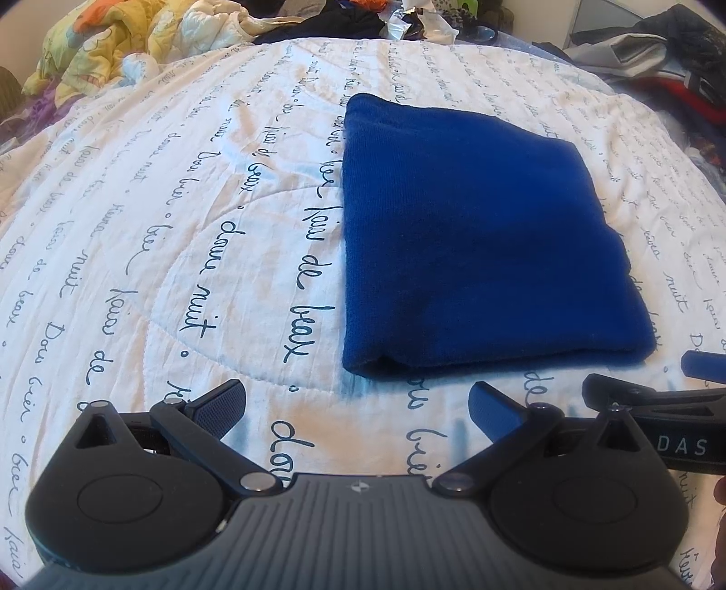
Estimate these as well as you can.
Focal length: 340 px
range pixel <404, 61> to the folded blue garment at <476, 236>: 47.8 centimetres
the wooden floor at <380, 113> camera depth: Not in frame
pixel <245, 162> behind pixel <406, 149> (depth): 4.2 centimetres
less depth (pixel <526, 309> vs the quilt at <190, 236>): Pixel <526, 309>
